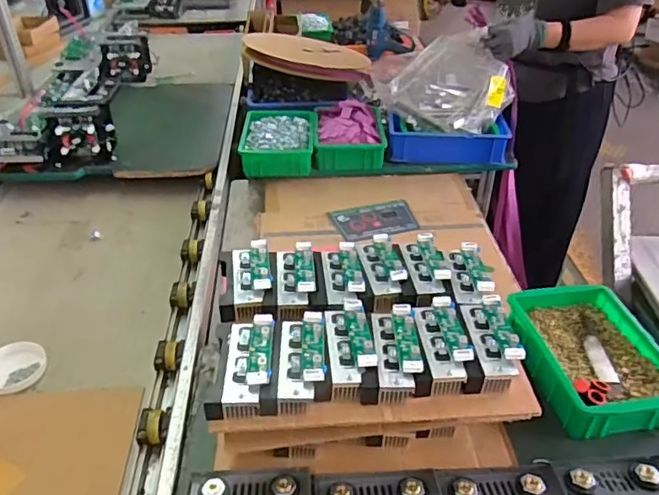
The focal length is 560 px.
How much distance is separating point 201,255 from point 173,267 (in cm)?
7.8

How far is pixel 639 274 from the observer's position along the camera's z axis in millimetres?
1176

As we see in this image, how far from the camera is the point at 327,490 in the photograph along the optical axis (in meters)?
0.694

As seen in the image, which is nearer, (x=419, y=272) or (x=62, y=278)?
(x=419, y=272)

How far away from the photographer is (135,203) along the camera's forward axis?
4.521ft

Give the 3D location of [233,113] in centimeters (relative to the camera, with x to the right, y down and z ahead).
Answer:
(-28.6, -39.8, 165.3)

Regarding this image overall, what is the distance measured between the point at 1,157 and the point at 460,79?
46.50 inches

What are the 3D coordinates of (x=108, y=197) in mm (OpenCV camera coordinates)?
(-552, -126, 1390)

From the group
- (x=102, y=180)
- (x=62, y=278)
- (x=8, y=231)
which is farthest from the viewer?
(x=102, y=180)

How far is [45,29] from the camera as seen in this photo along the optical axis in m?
2.068

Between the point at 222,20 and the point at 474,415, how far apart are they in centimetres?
235.6

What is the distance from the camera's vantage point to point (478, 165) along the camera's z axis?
1404 mm

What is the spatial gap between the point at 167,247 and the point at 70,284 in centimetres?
20.6

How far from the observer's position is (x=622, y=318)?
0.909 m

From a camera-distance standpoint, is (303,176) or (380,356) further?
(303,176)

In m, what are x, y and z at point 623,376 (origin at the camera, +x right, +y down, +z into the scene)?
(0.428, 0.187, 0.814)

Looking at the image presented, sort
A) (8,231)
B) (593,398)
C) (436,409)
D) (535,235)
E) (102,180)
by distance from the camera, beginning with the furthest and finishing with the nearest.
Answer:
(535,235) > (102,180) > (8,231) > (593,398) > (436,409)

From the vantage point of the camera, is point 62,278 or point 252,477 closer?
point 252,477

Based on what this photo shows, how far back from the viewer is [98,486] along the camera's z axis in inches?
31.24

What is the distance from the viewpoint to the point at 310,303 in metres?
0.785

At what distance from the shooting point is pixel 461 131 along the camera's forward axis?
4.512 feet

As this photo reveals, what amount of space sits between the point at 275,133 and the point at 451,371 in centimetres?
89.1

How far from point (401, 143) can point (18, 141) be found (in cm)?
94.0
